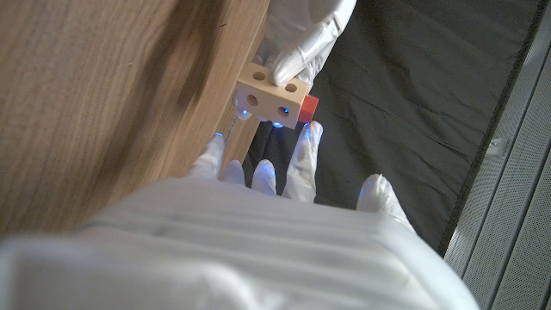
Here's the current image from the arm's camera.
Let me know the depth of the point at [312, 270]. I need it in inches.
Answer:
I'd say 2.2 inches.
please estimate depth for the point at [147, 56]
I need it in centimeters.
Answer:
About 19.3 centimeters from the camera.
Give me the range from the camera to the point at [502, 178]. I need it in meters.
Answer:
About 1.319 meters.
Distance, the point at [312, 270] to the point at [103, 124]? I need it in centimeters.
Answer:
It's about 22.0 centimeters.
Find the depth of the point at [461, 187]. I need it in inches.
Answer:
It's roughly 28.6 inches from the lens.
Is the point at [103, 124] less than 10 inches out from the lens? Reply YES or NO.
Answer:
YES
